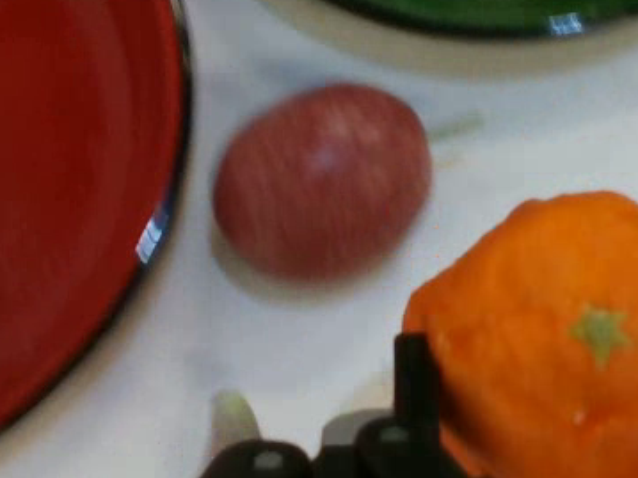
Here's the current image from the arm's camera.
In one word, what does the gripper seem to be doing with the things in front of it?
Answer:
Grasping
To pick up the small red fruit seen at (322, 180), how wide is it across? Answer in a sentence.
Answer:
The small red fruit seen at (322, 180) has a width of 2.7 in.
How do the orange tangerine seen at (582, 350) and the small red fruit seen at (322, 180) compare, which is closer to the camera? Answer in a sentence.
Answer:
Of the orange tangerine seen at (582, 350) and the small red fruit seen at (322, 180), the shallower in depth is the orange tangerine.
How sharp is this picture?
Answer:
Somewhat blurry and soft
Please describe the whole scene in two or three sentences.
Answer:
A dark gripper at the bottom edge is right beside a bumpy orange fruit on a white surface. A smooth, dark red oval fruit lies nearby. Part of a shiny red dish shows on the left, and the edge of a green one shows at the top.
